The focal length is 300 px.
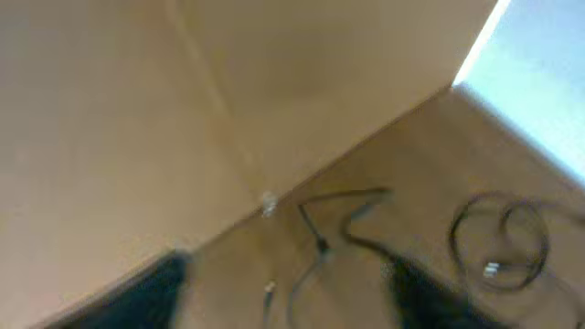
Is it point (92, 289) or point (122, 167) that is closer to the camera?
point (122, 167)

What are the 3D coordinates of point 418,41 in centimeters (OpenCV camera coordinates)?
(16.0, -15.8, 37.6)

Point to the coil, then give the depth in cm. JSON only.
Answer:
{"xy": [502, 242], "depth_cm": 44.2}

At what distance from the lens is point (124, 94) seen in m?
0.205

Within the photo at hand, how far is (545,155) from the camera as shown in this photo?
47.8 centimetres

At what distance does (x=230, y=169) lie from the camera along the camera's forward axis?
0.355 meters

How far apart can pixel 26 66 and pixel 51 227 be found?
0.159 metres

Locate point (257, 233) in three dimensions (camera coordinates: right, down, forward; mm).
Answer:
(-58, 111, 481)

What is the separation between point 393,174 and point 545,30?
276 millimetres

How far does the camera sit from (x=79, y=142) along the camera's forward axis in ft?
0.699

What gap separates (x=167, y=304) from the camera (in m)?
0.077

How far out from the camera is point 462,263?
434 millimetres

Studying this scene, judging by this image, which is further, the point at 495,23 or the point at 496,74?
the point at 496,74

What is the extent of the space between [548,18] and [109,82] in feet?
1.631

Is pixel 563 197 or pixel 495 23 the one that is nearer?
pixel 495 23

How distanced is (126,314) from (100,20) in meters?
0.170

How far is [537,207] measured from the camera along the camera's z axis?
0.459 m

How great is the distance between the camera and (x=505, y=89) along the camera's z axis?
473mm

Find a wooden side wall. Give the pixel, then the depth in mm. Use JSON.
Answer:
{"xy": [137, 119], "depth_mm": 227}
